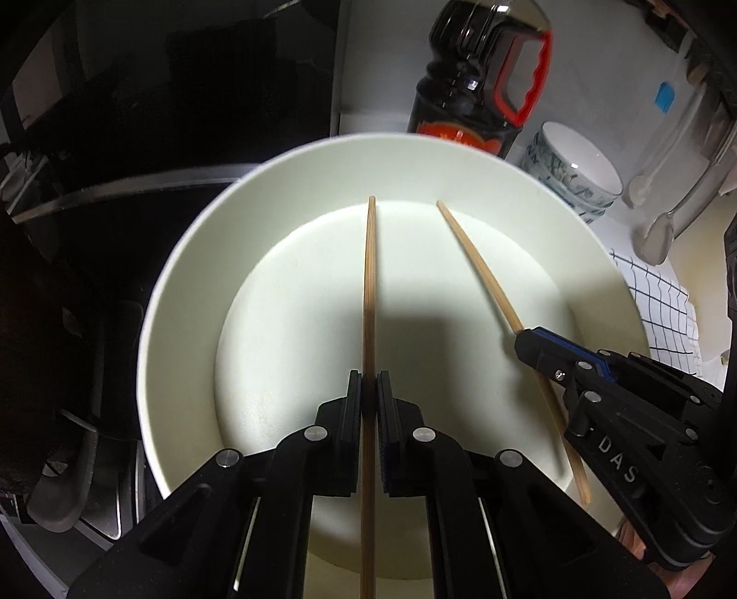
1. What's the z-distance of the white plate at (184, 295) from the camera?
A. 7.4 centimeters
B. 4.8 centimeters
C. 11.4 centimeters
C
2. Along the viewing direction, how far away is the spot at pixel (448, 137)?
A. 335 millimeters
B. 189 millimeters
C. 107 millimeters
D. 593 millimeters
B
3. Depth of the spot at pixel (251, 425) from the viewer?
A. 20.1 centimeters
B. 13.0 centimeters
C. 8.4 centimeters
B
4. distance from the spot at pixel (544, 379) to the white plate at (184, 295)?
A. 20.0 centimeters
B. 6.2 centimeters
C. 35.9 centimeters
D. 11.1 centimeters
A
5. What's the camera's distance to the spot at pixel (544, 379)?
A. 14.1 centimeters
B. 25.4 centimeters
A
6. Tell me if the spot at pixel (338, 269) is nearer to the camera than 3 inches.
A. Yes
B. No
B
